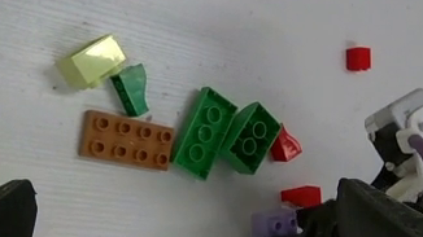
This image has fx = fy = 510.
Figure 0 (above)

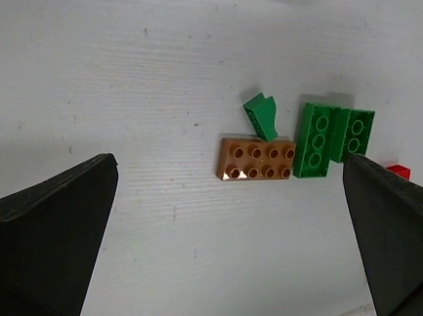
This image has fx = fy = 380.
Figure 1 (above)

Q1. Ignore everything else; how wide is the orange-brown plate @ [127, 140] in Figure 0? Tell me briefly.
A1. Approximately 32 millimetres.

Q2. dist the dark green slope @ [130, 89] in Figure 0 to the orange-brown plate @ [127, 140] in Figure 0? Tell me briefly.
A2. Best guess: 34 millimetres.

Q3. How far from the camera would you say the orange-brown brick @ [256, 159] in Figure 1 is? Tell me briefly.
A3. Looks like 298 millimetres.

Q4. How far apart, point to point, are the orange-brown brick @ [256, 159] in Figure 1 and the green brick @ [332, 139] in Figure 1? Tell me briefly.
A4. Approximately 74 millimetres.

